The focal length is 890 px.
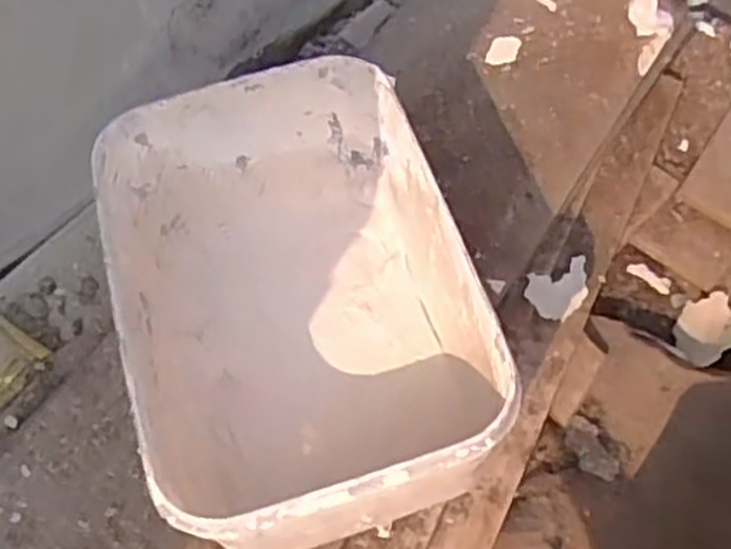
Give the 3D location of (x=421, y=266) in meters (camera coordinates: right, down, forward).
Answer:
(0.027, -0.004, 0.422)

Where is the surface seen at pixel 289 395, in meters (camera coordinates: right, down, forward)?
(-0.035, 0.055, 0.410)

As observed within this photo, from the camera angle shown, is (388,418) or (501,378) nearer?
(501,378)

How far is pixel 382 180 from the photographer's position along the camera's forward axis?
448mm

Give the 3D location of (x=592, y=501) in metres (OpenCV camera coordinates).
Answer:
(0.115, 0.114, 0.446)

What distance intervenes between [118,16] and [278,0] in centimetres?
12.7

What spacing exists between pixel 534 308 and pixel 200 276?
6.73 inches

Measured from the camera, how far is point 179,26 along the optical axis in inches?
19.38

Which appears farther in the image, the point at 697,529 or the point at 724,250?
the point at 724,250

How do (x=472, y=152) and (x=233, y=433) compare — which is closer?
(x=233, y=433)

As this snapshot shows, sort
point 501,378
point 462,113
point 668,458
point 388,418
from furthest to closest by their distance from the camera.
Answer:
point 462,113 > point 668,458 > point 388,418 > point 501,378

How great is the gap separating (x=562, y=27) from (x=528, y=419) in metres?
0.238

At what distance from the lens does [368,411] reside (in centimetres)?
40.0

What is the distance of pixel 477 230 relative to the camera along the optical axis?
0.446 meters

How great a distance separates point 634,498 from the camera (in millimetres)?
443

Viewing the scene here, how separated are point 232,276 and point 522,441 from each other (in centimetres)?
16.6

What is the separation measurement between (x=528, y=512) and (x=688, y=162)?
0.865 feet

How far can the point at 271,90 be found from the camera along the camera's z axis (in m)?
0.405

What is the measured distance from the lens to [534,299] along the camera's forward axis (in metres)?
0.464

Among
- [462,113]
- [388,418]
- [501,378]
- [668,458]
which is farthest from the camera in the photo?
[462,113]

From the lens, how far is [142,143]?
0.407m

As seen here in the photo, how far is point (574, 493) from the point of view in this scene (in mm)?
448

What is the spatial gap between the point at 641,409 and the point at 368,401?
15.8cm
